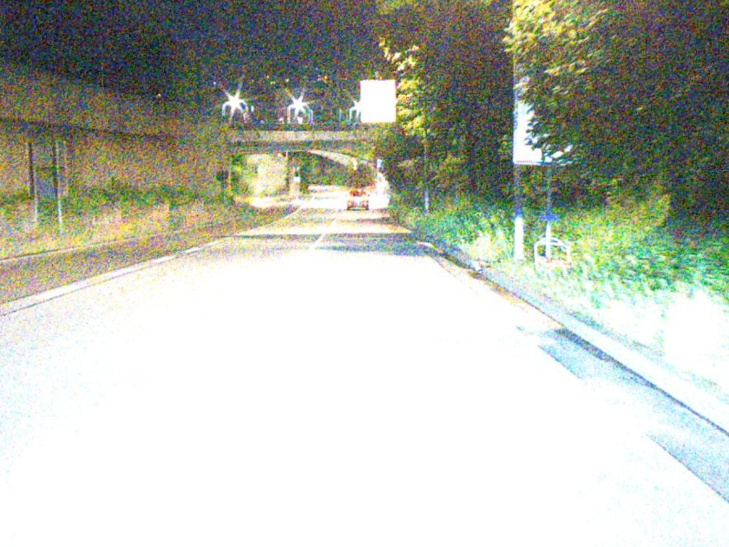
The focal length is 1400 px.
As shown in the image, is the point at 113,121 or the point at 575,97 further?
the point at 113,121

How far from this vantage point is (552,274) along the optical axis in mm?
22226

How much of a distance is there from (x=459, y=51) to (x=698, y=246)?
91.4 feet

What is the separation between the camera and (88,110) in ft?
207

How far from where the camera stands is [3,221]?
124 feet

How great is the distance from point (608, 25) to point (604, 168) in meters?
1.70

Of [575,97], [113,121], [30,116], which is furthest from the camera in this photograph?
[113,121]

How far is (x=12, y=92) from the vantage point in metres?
48.7

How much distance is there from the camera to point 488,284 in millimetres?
24575

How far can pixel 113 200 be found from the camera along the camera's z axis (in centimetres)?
5551

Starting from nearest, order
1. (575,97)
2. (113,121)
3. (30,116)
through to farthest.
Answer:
1. (575,97)
2. (30,116)
3. (113,121)

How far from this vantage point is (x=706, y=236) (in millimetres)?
19840

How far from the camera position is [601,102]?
54.1 feet

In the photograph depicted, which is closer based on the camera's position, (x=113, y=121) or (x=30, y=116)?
(x=30, y=116)

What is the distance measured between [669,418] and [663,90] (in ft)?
29.3

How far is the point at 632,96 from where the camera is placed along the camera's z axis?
1877 cm

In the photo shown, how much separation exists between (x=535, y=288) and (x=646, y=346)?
26.6 feet

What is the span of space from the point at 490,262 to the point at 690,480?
2088 cm

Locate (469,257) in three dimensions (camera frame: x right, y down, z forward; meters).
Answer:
(2.44, -0.36, 32.43)

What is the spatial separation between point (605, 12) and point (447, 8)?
28635mm

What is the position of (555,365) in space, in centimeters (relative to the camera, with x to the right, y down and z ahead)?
(179, 82, 1315)

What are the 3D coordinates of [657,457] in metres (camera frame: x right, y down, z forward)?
(1.77, 1.05, 8.48)
